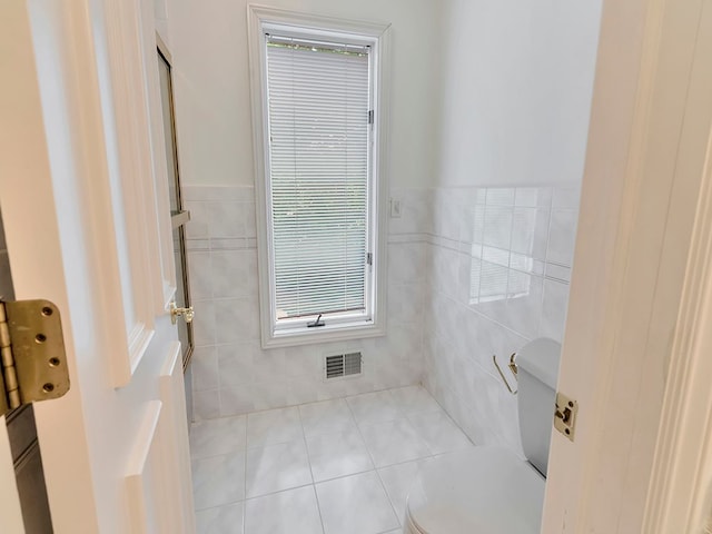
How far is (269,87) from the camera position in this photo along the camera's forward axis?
1.95 metres

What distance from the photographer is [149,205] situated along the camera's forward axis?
2.20ft

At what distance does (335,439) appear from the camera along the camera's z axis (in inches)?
77.8

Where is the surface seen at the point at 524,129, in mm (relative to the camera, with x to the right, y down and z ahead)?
(671, -547, 1501)

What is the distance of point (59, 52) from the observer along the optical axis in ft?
1.18

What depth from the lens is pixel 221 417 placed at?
2.15 meters

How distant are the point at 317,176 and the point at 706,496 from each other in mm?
1941

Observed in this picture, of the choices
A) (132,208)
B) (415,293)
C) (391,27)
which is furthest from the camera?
(415,293)

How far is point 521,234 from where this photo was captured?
5.01ft

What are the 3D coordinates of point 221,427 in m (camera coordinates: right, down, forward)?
(-0.74, 0.88, 2.07)

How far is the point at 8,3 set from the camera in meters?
0.28

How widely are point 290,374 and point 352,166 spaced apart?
4.14 feet

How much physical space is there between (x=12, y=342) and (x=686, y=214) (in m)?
0.64

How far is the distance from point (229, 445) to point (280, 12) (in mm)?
2155

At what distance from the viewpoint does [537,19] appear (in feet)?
4.62

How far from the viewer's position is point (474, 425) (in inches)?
75.6

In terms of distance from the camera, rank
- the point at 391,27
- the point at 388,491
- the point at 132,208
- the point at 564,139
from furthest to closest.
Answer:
the point at 391,27 > the point at 388,491 > the point at 564,139 > the point at 132,208

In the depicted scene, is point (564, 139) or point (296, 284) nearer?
point (564, 139)

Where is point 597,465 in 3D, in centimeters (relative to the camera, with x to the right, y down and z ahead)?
(31, 26, 49)

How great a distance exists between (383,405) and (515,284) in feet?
3.80

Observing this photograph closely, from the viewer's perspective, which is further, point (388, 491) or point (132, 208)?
point (388, 491)

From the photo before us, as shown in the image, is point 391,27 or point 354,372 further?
point 354,372

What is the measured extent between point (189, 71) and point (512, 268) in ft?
5.66
